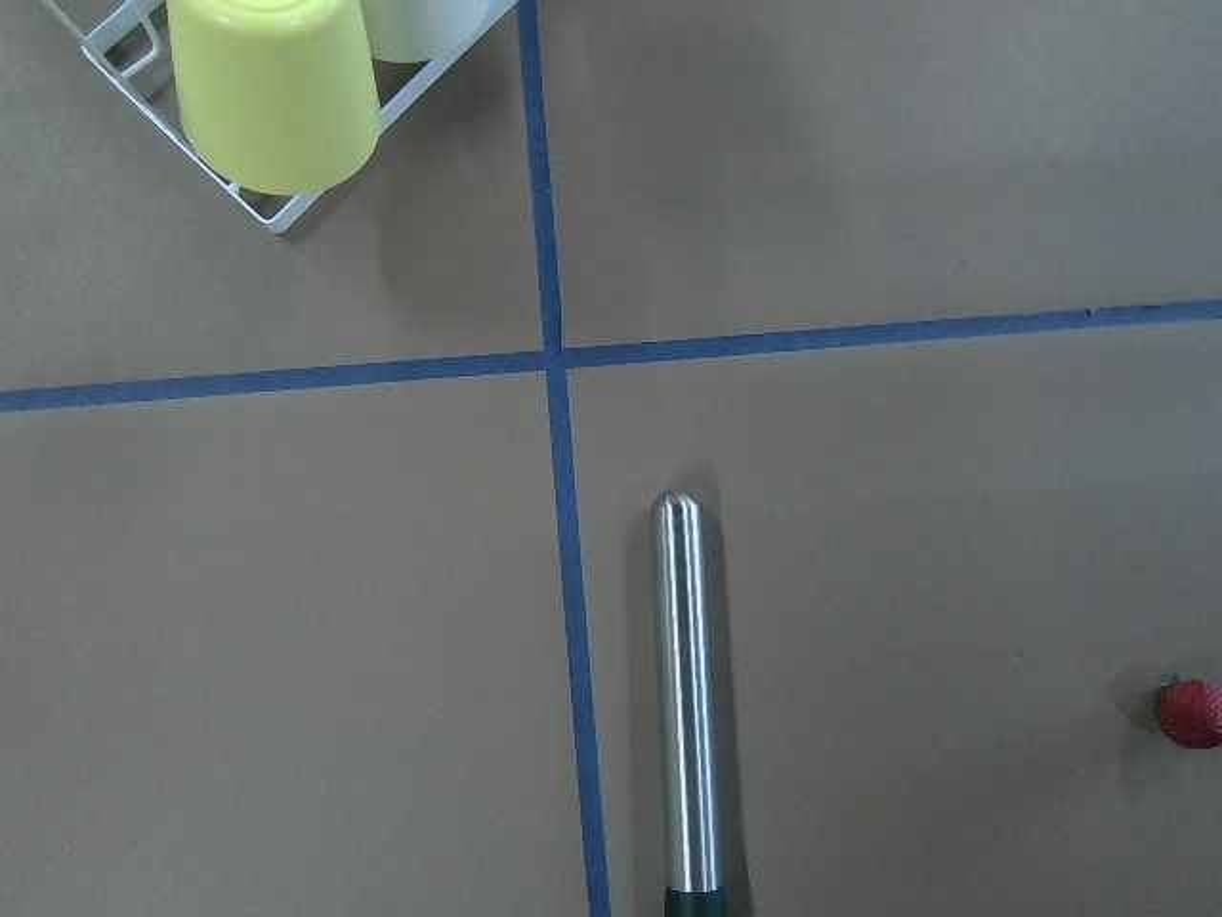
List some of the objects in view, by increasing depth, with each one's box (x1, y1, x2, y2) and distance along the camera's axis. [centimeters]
yellow cup: [166, 0, 380, 195], 31.5 cm
red strawberry: [1157, 680, 1222, 749], 39.5 cm
silver metal rod: [653, 493, 722, 892], 40.4 cm
white dish rack: [40, 0, 517, 233], 43.5 cm

